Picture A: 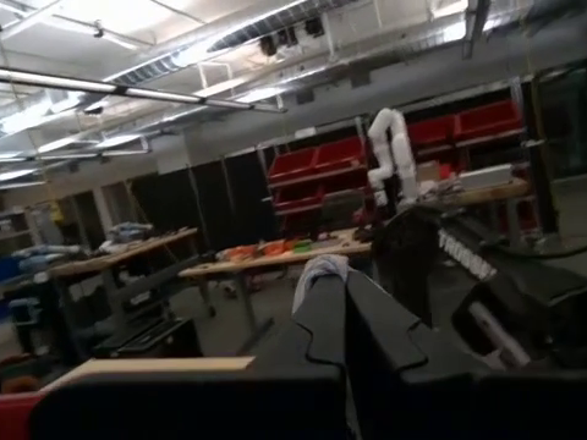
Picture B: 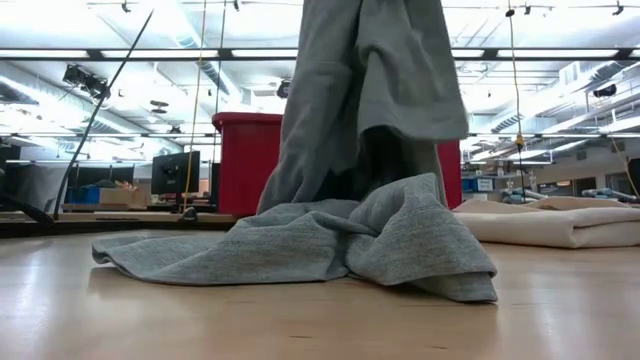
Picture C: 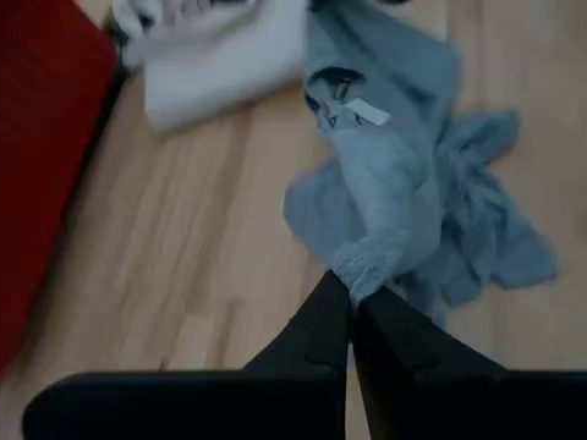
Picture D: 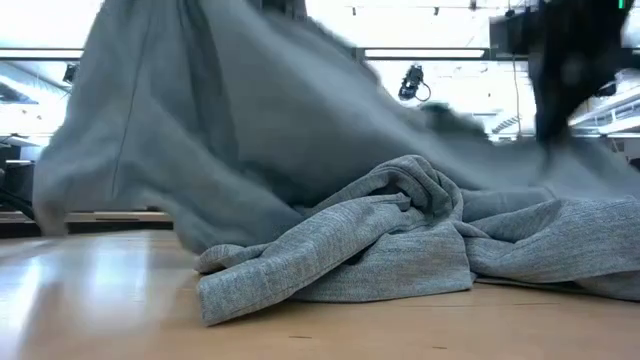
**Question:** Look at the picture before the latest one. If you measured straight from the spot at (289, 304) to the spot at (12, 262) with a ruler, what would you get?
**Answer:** Around 1.1 feet, point to point.

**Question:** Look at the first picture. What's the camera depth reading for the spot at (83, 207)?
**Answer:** Roughly 16.1 feet from the viewpoint.

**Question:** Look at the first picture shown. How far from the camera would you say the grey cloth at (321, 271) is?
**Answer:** Estimated at 0.3 feet.

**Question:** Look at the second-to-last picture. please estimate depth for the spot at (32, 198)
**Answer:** I'd say 1.6 feet.

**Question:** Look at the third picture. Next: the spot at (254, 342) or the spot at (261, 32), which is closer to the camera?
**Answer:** The spot at (254, 342), I think.

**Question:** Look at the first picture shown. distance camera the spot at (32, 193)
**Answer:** 16.3 feet or so.

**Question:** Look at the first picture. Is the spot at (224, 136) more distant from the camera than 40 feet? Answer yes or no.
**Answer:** no

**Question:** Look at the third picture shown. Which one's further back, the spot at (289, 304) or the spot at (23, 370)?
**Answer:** The spot at (23, 370) sits farther back.

